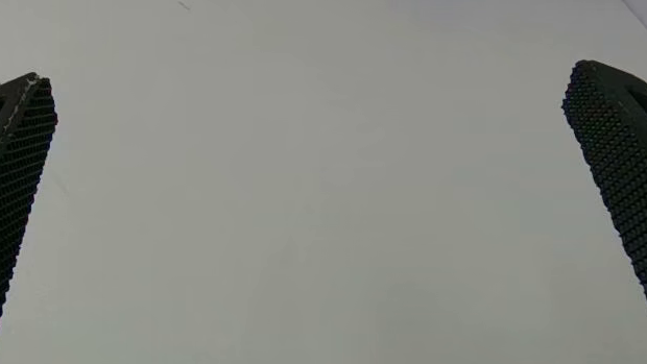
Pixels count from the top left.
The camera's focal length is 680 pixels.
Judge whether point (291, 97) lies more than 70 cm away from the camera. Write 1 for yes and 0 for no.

0

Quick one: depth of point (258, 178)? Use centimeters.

30.8 cm

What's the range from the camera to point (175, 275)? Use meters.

0.264 m

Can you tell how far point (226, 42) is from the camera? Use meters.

0.387 m

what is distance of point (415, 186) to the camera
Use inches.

12.4 in

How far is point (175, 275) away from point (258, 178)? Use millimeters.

64 mm

